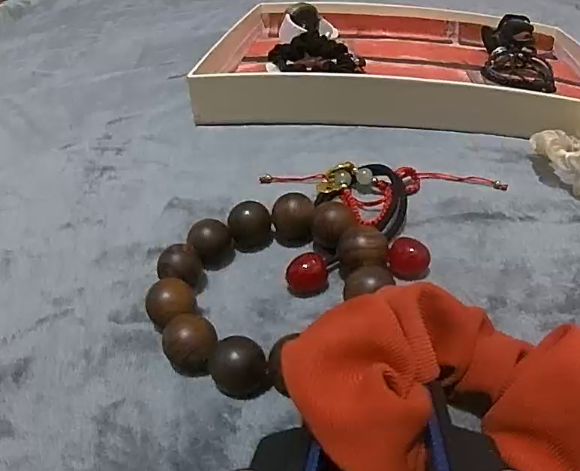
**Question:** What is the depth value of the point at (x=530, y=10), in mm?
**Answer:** Around 629 millimetres

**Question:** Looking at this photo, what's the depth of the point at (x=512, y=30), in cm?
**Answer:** Around 37.6 centimetres

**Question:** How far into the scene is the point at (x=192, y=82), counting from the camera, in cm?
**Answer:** Around 28.0 centimetres

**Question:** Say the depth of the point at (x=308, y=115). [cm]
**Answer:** Around 28.5 centimetres

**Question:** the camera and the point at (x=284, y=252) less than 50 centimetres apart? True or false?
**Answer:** True

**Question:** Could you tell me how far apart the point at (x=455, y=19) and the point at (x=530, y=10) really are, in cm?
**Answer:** Around 32.1 centimetres

